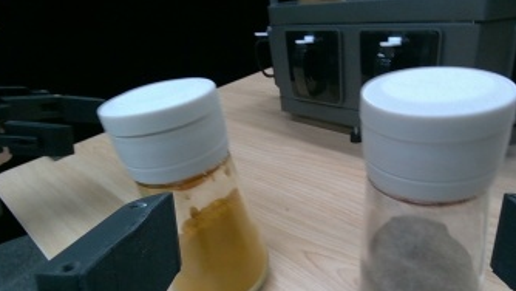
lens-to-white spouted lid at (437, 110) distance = 119 mm.
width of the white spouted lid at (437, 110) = 55 mm.
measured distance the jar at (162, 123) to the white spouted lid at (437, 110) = 120 mm.
